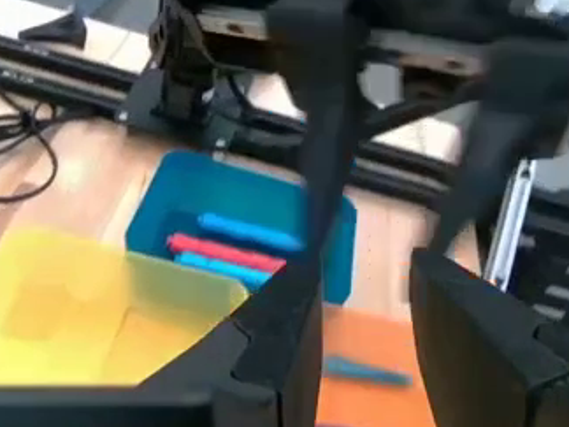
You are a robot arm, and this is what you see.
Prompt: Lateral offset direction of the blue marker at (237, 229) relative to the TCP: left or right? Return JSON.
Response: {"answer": "left"}

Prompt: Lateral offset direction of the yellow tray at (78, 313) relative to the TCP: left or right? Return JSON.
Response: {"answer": "left"}

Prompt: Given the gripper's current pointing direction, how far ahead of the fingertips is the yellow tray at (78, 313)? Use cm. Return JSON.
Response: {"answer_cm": 29.4}

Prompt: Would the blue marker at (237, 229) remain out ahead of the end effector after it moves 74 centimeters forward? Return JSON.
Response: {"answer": false}

